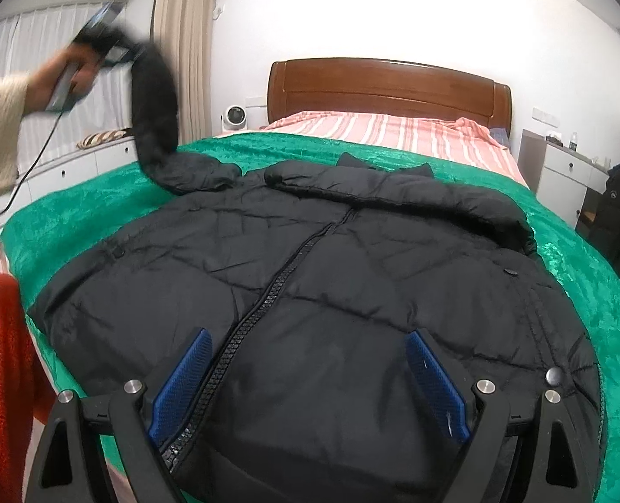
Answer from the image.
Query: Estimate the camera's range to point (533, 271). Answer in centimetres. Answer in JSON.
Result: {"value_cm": 20.3}
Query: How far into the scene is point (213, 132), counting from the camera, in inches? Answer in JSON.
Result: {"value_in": 88.5}
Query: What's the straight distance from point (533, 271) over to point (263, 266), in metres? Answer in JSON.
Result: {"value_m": 0.268}
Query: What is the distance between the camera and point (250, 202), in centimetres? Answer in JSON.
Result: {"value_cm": 33.9}
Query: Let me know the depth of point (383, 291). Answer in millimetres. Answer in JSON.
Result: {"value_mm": 176}
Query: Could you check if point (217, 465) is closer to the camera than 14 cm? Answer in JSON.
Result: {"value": true}
